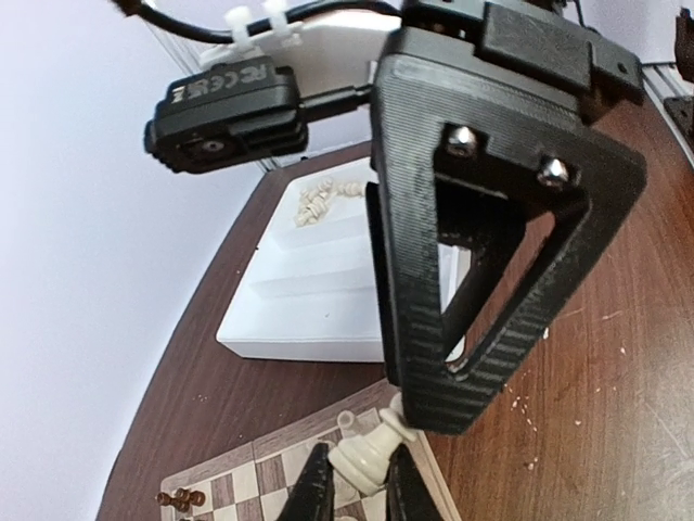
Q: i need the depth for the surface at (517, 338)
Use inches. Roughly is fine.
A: It's roughly 3in from the lens.
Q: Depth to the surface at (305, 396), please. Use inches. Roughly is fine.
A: Depth: 13in.
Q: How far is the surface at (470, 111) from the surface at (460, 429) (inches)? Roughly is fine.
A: Around 3in, point to point.
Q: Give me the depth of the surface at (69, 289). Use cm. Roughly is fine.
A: Somewhere near 41cm.
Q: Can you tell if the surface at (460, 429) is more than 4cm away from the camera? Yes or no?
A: Yes
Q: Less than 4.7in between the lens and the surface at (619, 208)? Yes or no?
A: Yes
